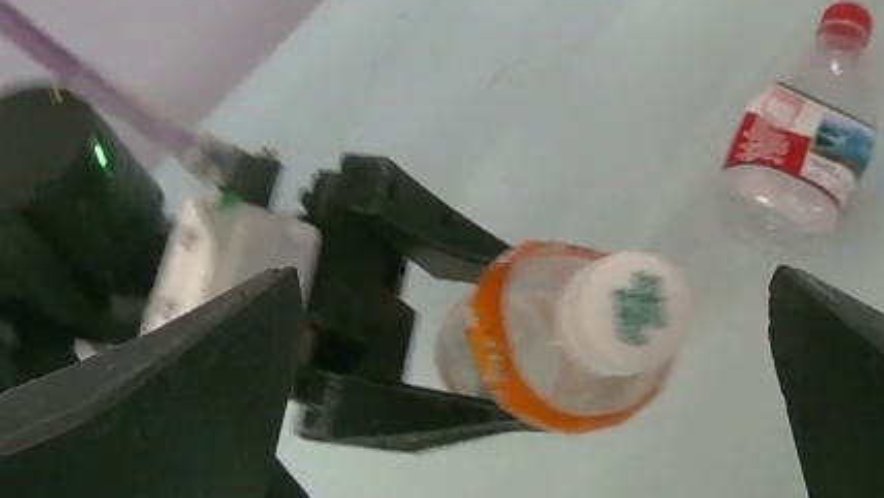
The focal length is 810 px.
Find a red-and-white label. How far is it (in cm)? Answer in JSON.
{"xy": [792, 135], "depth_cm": 47.3}
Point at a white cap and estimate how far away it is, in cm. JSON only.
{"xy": [626, 306], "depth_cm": 21.0}
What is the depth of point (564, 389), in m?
0.23
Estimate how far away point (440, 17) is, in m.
0.72
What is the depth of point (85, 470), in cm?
7.9
